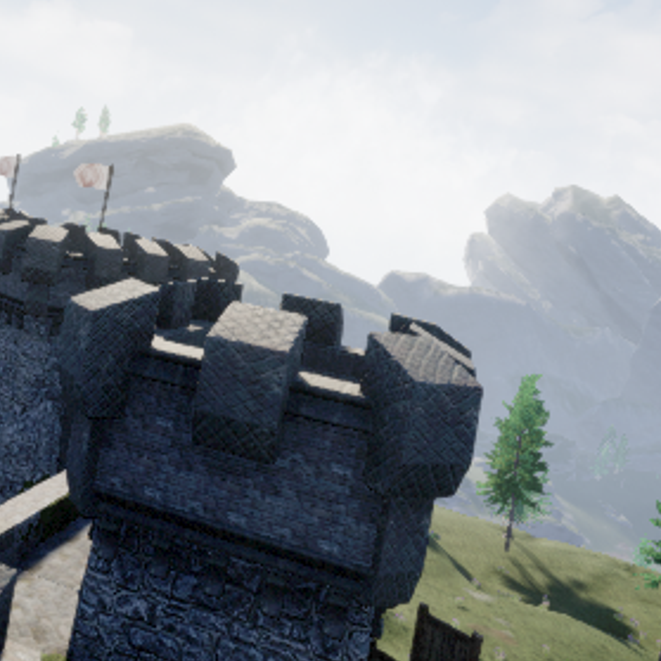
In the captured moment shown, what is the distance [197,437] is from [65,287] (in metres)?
19.4

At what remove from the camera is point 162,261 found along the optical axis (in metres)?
32.5

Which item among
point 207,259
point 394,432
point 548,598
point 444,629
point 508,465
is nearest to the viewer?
point 394,432

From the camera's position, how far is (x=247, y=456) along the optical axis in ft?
40.6

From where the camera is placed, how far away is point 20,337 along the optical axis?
29940 mm

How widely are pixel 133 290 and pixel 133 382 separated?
160 centimetres

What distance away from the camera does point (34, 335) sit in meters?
29.5

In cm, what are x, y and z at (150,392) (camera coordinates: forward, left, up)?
(1283, 313, -105)

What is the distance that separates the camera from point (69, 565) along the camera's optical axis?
64.1ft

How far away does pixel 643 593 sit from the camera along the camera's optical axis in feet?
218

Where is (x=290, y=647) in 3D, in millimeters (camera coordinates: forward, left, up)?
(13362, 832, -5091)

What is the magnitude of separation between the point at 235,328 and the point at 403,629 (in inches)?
1410

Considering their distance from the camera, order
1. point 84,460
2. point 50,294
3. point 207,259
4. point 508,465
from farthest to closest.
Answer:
point 508,465, point 207,259, point 50,294, point 84,460

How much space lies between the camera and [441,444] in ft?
39.9

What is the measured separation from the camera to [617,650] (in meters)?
51.1

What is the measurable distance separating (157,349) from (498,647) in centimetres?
3756

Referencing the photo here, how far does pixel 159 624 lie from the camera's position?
44.8 feet

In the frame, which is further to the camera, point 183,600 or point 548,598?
point 548,598

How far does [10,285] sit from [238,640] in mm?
21136

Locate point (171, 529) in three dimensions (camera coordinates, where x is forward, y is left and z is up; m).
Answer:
(13.05, 2.77, -3.31)

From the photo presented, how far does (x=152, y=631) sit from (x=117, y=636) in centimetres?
69

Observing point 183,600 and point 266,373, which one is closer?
point 266,373

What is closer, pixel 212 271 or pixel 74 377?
pixel 74 377
